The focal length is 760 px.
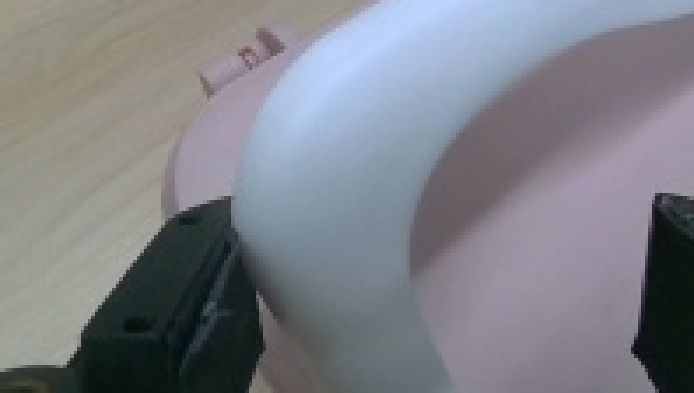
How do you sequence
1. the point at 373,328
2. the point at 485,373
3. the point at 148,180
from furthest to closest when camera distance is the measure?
the point at 148,180, the point at 485,373, the point at 373,328

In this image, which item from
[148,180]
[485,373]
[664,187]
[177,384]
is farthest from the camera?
[148,180]

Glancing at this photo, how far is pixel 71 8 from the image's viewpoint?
30.5 centimetres

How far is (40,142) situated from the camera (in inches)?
11.31

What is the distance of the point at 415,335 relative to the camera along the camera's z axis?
0.334ft

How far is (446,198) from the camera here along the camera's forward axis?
0.421ft

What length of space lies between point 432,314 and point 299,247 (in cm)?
4.0

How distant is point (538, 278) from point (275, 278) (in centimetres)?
5.4

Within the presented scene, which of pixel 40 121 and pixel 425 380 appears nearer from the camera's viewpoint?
pixel 425 380

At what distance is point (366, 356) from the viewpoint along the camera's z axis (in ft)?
0.323

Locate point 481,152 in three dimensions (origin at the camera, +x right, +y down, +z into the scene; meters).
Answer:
(0.024, -0.008, 0.133)

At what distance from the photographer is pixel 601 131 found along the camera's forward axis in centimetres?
14.1

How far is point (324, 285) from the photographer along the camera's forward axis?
9.1 cm

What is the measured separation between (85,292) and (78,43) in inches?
3.89

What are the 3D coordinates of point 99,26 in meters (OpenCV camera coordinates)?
(-0.097, -0.067, 0.304)

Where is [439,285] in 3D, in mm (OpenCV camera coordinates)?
(15, 14, 122)

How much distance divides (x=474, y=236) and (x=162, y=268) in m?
0.060

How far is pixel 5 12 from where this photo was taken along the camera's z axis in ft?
0.987

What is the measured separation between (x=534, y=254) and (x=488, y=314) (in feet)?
0.046

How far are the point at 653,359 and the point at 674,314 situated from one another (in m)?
0.012

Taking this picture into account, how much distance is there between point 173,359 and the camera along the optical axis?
0.072 m

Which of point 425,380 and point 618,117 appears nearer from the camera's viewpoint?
point 425,380

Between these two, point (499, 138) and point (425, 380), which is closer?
point (425, 380)
